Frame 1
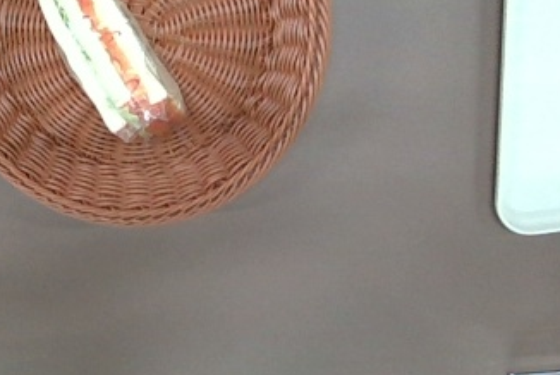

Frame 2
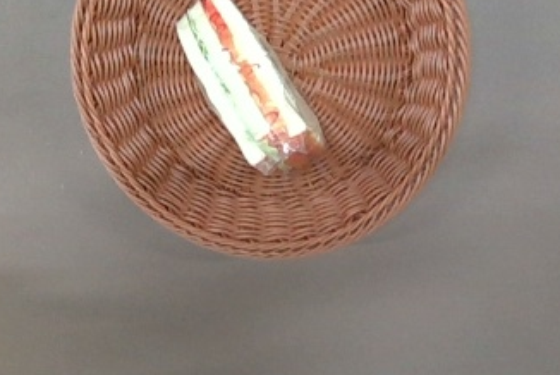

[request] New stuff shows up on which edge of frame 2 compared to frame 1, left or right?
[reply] left
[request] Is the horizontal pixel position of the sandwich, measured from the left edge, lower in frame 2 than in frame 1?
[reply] no
